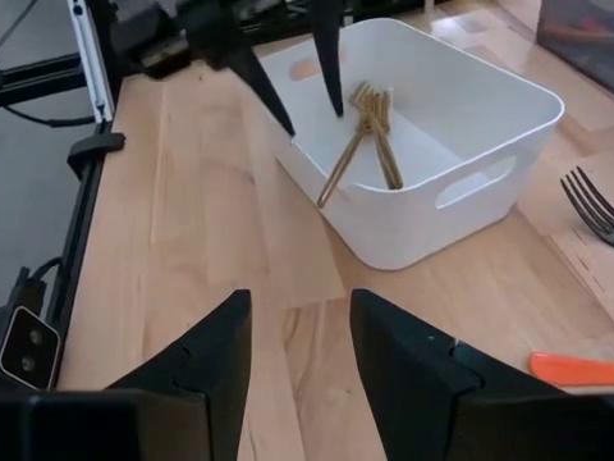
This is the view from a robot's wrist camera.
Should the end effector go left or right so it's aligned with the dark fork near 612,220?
Right, as far as I can tell.
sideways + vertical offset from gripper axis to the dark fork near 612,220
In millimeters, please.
The alignment correction needed for the dark fork near 612,220 in the gripper's frame is 217 mm to the right and 32 mm down.
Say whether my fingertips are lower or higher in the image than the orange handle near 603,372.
The fingertips are higher in the image.
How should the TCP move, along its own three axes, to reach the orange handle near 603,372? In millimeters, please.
It's 162 mm to the right, 86 mm down and 78 mm forward.
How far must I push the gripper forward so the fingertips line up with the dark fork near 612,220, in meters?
I'd say 0.162 m.
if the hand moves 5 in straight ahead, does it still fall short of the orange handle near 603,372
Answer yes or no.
No
